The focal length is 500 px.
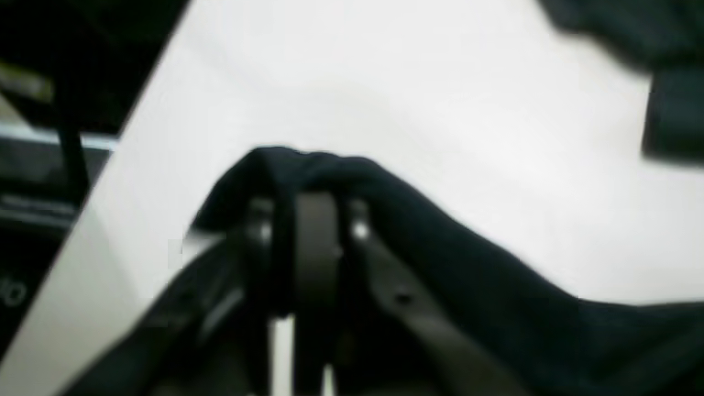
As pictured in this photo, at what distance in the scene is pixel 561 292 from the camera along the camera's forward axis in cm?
22.2

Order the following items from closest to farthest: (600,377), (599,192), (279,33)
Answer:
(600,377) → (599,192) → (279,33)

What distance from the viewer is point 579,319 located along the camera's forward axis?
213 mm

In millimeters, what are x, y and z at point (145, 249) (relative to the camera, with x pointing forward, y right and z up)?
(281, -122, -30)

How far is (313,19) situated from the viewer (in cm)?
38.5

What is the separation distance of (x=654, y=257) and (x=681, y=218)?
26mm

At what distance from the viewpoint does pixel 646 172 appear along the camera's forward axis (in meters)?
0.272

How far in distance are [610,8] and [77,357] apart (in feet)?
1.225

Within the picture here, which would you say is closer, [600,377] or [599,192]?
[600,377]

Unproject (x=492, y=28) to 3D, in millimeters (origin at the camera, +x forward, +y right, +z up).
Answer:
(351, 90, 109)

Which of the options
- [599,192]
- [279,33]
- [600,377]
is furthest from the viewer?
[279,33]

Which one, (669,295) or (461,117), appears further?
(461,117)

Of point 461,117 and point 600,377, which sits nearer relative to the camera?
point 600,377

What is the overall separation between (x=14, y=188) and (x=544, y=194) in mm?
951

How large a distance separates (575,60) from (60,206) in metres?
0.834

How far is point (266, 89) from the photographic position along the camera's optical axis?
34.8cm

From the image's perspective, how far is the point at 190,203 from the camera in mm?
297

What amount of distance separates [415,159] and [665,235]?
0.125 metres

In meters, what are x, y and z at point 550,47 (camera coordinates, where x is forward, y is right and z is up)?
(0.335, 0.120, 0.092)

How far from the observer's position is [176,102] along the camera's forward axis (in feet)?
1.160

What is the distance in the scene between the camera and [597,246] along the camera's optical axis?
0.251 m

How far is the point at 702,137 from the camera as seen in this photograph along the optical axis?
0.892 feet

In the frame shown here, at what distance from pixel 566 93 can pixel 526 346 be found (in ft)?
0.541
